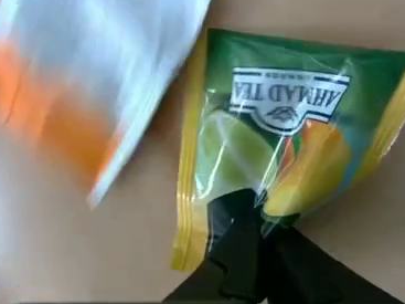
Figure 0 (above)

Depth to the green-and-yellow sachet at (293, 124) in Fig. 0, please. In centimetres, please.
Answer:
Along the camera's viewing axis, the green-and-yellow sachet at (293, 124) in Fig. 0 is 9.0cm out.
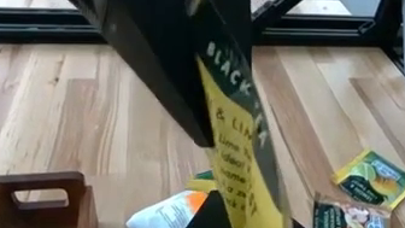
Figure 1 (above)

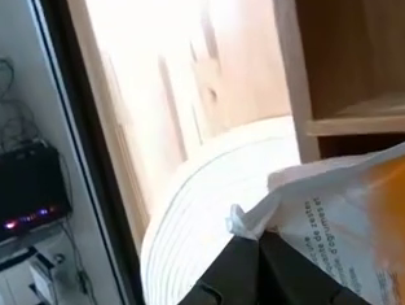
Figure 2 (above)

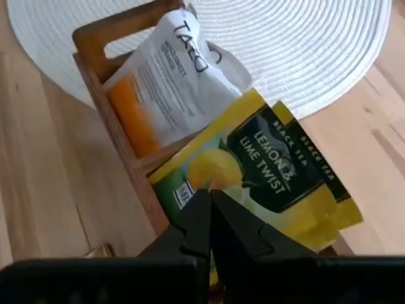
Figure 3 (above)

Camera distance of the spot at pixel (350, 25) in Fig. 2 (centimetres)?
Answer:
Measured from the camera, the spot at pixel (350, 25) in Fig. 2 is 13.4cm away.
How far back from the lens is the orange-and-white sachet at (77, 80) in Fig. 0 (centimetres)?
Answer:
The orange-and-white sachet at (77, 80) in Fig. 0 has a depth from the camera of 10.8cm.
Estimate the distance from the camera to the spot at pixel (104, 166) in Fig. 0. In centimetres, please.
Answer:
Relative to the camera, the spot at pixel (104, 166) in Fig. 0 sits at a depth of 11.2cm.
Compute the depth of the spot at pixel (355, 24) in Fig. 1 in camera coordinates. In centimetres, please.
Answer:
The depth of the spot at pixel (355, 24) in Fig. 1 is 66.4cm.
